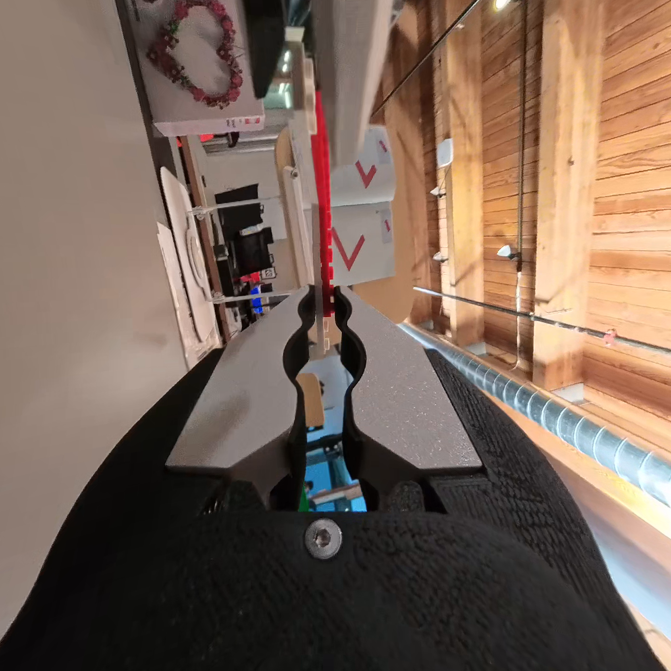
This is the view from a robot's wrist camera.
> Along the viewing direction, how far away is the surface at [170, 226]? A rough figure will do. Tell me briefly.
I'd estimate 38 centimetres.
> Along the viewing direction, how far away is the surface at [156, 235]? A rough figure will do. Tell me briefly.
I'd estimate 32 centimetres.
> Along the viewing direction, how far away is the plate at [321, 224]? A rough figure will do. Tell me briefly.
I'd estimate 13 centimetres.
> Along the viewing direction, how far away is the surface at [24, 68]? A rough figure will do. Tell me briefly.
I'd estimate 15 centimetres.
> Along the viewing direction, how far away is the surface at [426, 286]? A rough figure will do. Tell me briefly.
I'd estimate 498 centimetres.
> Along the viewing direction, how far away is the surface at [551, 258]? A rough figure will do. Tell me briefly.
I'd estimate 250 centimetres.
